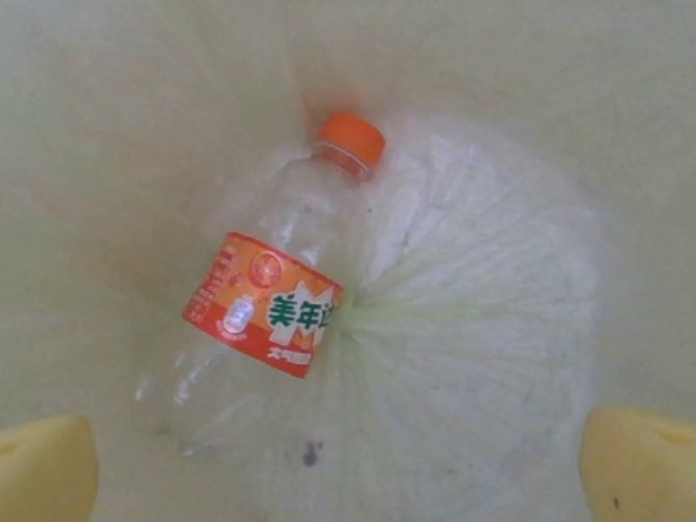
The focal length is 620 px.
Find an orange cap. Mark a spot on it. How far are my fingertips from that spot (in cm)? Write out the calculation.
Where the fingertips would meet: pixel (338, 440), depth ≈ 9.3 cm
Orange cap: pixel (348, 131), depth ≈ 27.3 cm
Forward = object depth - fingertip depth = 27.3 - 9.3 = 18.0 cm
Right of the fingertips ≈ 0.7 cm
Down from the fingertips ≈ -6.9 cm
Distance = √(forward² + right² + down²) = √(18.0² + 0.7² + (-6.9)²) = 19.3 cm
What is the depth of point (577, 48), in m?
0.169
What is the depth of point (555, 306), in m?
0.278
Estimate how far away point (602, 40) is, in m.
0.159
